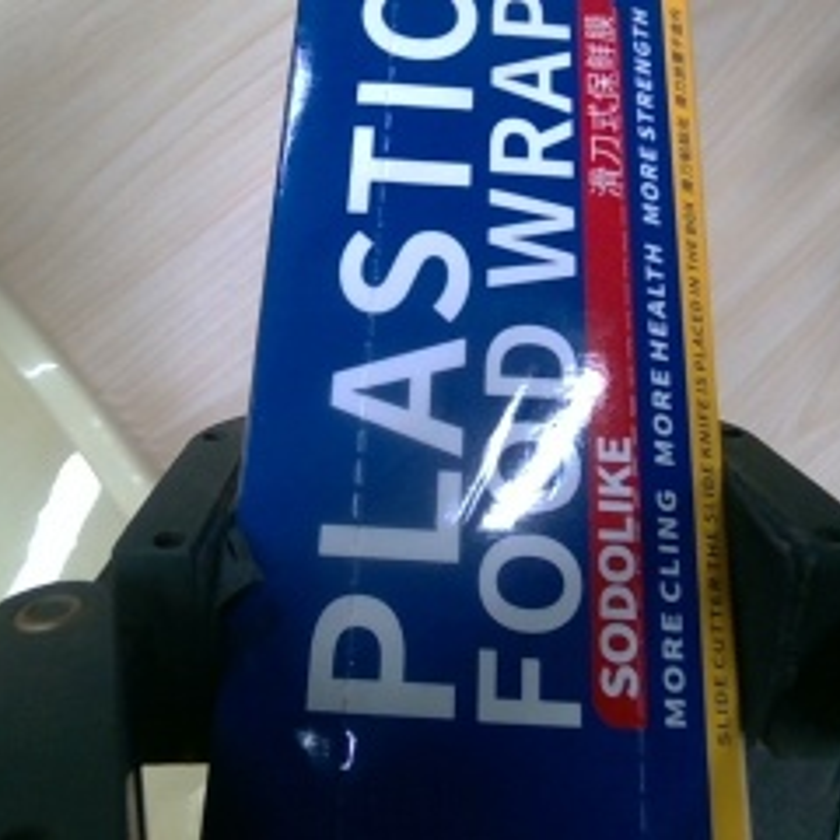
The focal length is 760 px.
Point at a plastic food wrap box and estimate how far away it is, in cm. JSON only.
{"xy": [481, 687], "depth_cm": 7.7}
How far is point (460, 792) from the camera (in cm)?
7.4
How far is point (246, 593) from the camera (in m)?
0.08
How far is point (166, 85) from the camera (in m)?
0.33
